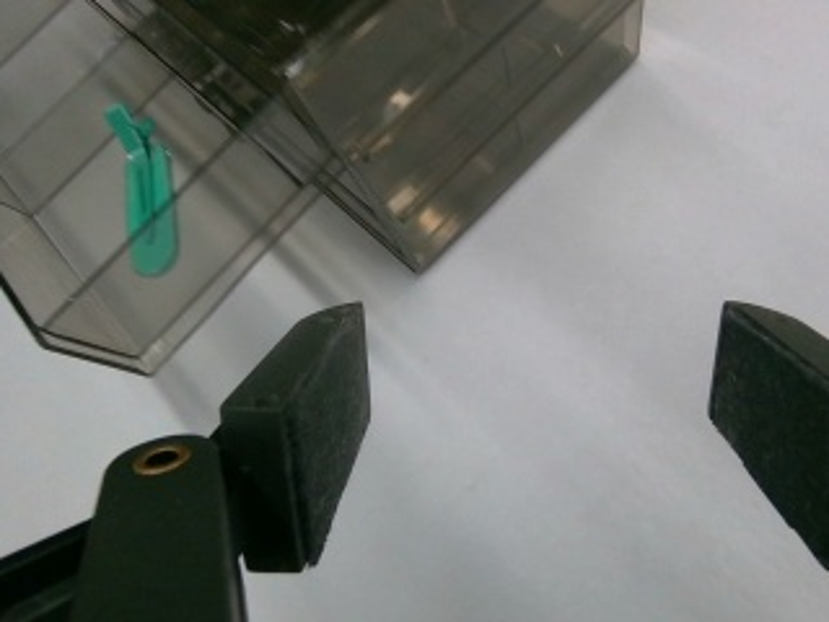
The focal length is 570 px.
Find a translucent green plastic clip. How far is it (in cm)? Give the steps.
Location: (128, 128)
Opposite edges: (127, 191), (170, 184)
Size in pixels = √((170 − 127)² + (191 − 184)²) = 44 px
Real size ≈ 1.3 cm
Distance from the camera = focal length × real size ÷ size in pixels = 570 × 1.3 ÷ 44 = 16.8 cm
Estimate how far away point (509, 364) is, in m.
0.202
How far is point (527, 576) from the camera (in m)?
0.176
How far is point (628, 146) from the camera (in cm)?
22.5
